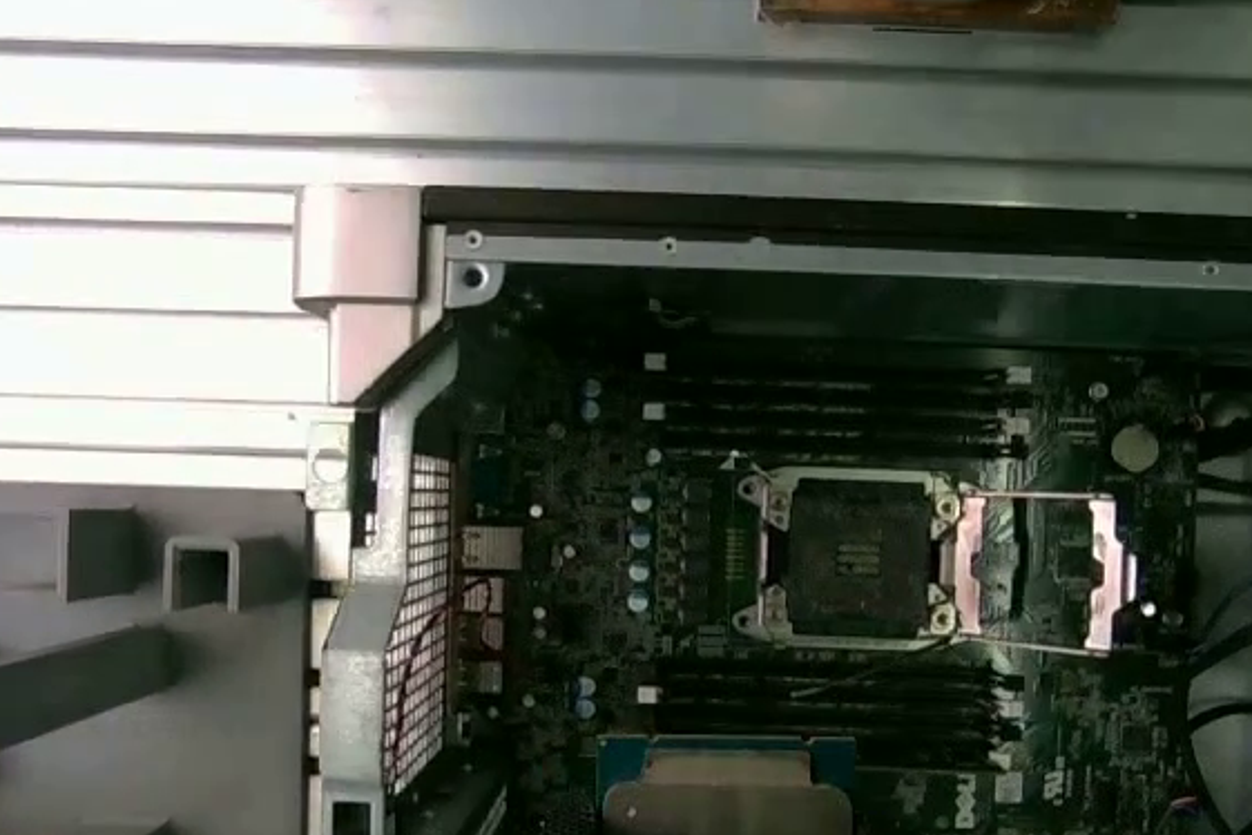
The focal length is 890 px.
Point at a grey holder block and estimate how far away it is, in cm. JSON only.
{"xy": [242, 577], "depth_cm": 35.4}
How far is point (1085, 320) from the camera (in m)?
0.292
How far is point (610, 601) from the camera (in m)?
0.374
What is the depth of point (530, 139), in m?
0.395
